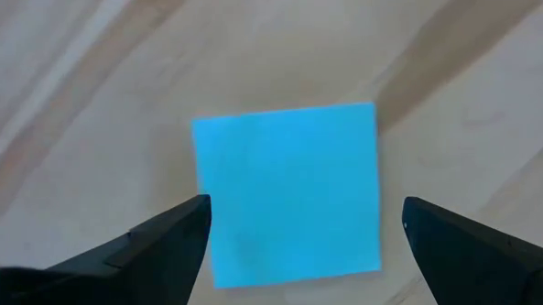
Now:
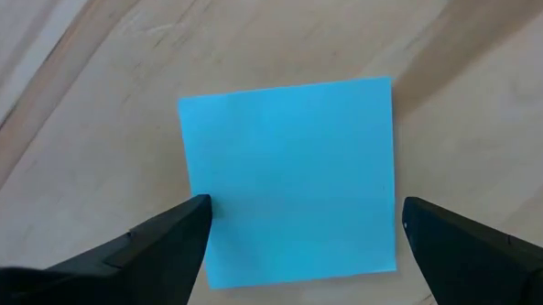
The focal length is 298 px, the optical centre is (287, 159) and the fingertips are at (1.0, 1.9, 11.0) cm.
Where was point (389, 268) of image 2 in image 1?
[374, 269]
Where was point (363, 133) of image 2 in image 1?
[348, 149]
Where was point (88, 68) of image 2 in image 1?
[103, 90]
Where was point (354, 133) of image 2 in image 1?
[340, 149]
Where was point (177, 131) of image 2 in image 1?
[188, 146]
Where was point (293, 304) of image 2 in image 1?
[285, 303]
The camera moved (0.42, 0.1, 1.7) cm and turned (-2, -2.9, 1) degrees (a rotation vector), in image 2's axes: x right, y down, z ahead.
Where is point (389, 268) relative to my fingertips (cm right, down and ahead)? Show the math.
In image 1: (374, 269)
Lens distortion: small
Without the rotation = (374, 269) rotated by (2, 2.9, -1) degrees = (391, 257)
Parallax in y = 257 - 268 = -11 px
Pixels from centre = 257 - 159 = 98 px
Depth = (focal length * move down - pixels from centre * move ahead) / parallax = (298 * 0.1 - 98 * 1.7) / (-11) = (29.8 - 166.6) / (-11) = -136.8 / (-11) = 12.4 cm
Right of the camera = (x - centre x) * depth / focal length = (389 - 287) * 12.4 / 298 = 4.2 cm
Down from the camera = (y - centre y) * depth / focal length = (268 - 159) * 12.4 / 298 = 4.5 cm
From the fingertips = (right, down, depth) - fingertips = (4.2, 4.5, 12.4) - (1.0, 1.9, 11.0) = (3.2, 2.6, 1.4) cm
If I closed now, would that point be between the fingertips? no
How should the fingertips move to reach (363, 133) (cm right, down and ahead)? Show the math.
In image 1: (348, 149)
Lens distortion: small
Without the rotation = (348, 149) rotated by (2, 2.9, -1) degrees = (364, 137)
Parallax in y = 137 - 133 = 4 px, too small to triangulate
Depth ≈ 11.0 cm
Right of the camera = (x - centre x) * depth / focal length = (363 - 287) * 11.0 / 298 = 2.8 cm
Down from the camera = (y - centre y) * depth / focal length = (133 - 159) * 11.0 / 298 = -1.0 cm
From the fingertips = (right, down, depth) - fingertips = (2.8, -1.0, 11.0) - (1.0, 1.9, 11.0) = (1.8, -2.9, 0.0) cm
If I closed now, would that point be between the fingertips? no
